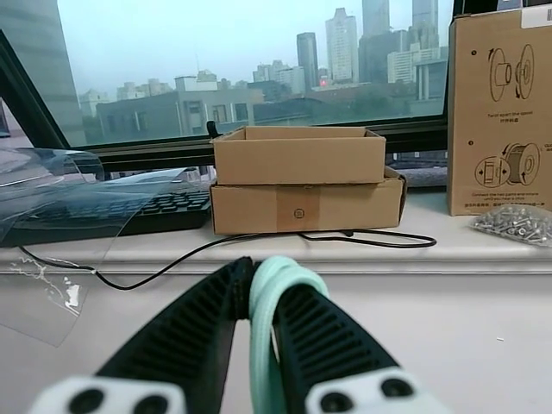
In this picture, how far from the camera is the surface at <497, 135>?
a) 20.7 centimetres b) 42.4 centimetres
b

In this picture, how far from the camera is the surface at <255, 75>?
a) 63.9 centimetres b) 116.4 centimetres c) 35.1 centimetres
a

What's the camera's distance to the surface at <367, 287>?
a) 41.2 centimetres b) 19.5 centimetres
a

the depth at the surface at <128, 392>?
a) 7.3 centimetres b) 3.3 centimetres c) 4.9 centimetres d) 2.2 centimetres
a

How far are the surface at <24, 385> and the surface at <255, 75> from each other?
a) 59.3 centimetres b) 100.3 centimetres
a

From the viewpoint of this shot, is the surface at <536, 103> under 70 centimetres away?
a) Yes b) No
a

